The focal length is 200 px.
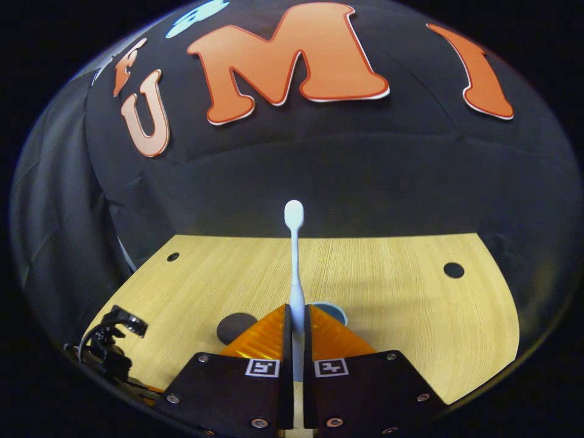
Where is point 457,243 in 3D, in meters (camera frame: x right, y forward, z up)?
(0.404, 0.344, -0.063)

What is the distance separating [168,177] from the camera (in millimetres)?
494

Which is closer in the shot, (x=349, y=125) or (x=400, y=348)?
(x=400, y=348)

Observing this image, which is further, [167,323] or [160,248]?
[160,248]

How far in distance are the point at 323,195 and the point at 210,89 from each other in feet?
1.163

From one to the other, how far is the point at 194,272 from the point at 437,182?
62.5 cm

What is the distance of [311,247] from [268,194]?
0.181 m

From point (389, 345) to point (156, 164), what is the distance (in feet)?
2.439

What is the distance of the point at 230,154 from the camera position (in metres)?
0.385

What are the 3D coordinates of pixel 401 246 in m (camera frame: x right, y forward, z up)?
(0.256, 0.402, -0.071)

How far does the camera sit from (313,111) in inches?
10.97

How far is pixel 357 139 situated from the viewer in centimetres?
29.3

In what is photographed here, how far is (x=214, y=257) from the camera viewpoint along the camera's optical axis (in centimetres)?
51.9

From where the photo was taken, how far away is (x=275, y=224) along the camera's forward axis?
499 mm

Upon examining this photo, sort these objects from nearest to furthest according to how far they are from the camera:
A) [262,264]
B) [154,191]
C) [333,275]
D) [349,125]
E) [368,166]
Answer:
[349,125]
[368,166]
[333,275]
[262,264]
[154,191]

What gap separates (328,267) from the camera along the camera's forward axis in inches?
15.83

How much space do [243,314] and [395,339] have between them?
0.909 ft

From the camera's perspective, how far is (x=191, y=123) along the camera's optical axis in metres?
0.351

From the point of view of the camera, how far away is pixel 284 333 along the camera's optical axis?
99 millimetres

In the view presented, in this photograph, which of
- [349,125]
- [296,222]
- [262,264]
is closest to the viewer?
[296,222]

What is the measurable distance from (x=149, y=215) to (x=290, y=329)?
73.9 cm

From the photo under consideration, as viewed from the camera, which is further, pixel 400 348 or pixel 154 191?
pixel 154 191

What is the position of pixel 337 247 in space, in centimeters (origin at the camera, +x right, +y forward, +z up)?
(10.9, 45.3, -7.8)
